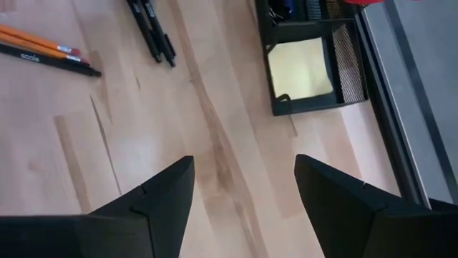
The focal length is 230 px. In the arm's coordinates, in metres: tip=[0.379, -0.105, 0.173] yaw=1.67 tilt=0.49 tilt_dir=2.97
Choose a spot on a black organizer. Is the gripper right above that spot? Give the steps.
Black organizer: at (308, 107)
Going straight down, the gripper lands at: (216, 160)
Error right in the picture ≈ 0.119 m
Error up in the picture ≈ 0.069 m
Picture right, in the arm's axes = (cos(yaw), sin(yaw)) = (cos(1.67), sin(1.67)) = (-0.099, 0.995)
Picture up, in the arm's axes = (-sin(yaw), cos(yaw)) = (-0.995, -0.099)
Move = error right * picture right + error up * picture up = 0.119 * (-0.099, 0.995) + 0.069 * (-0.995, -0.099) = (-0.080, 0.112) m
Goal = tip + move = (0.379, -0.105) + (-0.080, 0.112) = (0.299, 0.007) m
Distance to move = sqrt((-0.080)^2 + 0.112^2) = 0.138 m
Lined up (within 0.02 m)? 0.138 >= 0.02, so no
